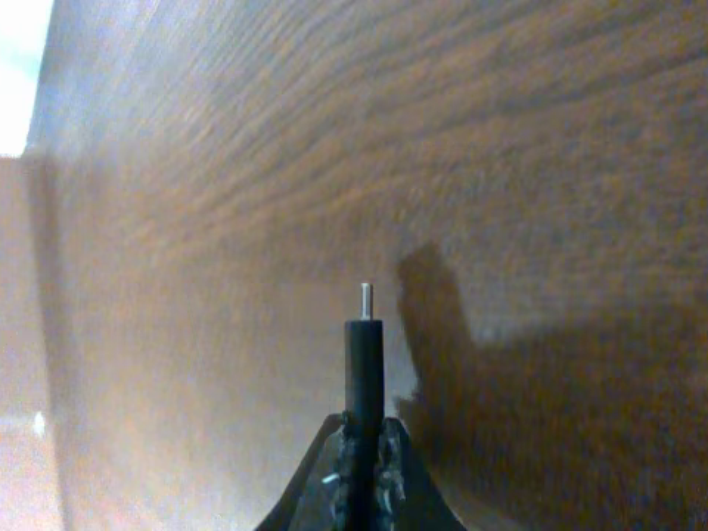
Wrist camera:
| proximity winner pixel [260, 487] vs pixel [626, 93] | pixel [626, 93] |
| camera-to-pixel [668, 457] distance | 5.9 cm |
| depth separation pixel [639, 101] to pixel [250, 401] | 10.0 cm |
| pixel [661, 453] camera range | 5.9 cm |
